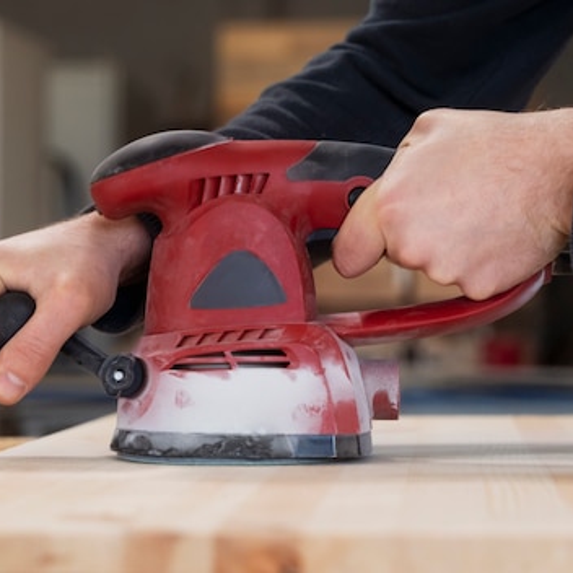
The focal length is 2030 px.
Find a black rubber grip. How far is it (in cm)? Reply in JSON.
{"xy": [7, 318], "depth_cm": 118.7}
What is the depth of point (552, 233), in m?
1.104
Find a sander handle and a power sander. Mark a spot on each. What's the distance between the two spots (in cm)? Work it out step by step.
Sander handle: pixel (432, 314), depth ≈ 117.5 cm
Power sander: pixel (246, 301), depth ≈ 116.3 cm
Offset across the image ≈ 10.8 cm
Depth offset = 117.5 - 116.3 = 1.2 cm
Distance = √(offset across the image² + depth offset²) = √(10.8² + 1.2²) = 10.9 cm
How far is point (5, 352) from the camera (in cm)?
117.7
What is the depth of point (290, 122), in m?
1.441
